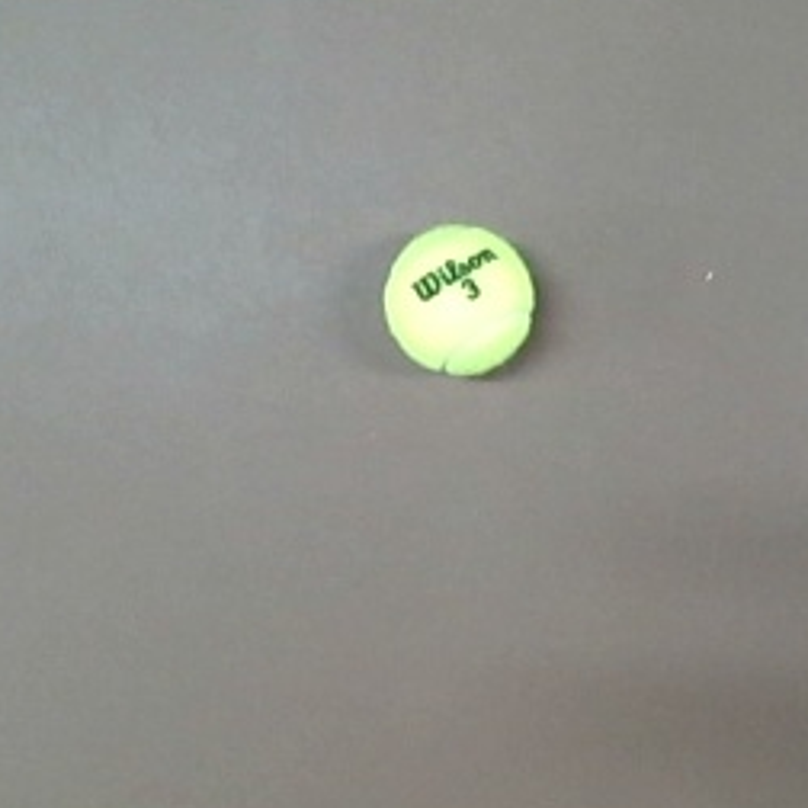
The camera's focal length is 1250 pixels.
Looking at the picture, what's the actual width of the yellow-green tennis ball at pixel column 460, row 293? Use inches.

2.6

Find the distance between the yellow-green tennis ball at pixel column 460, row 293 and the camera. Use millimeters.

553

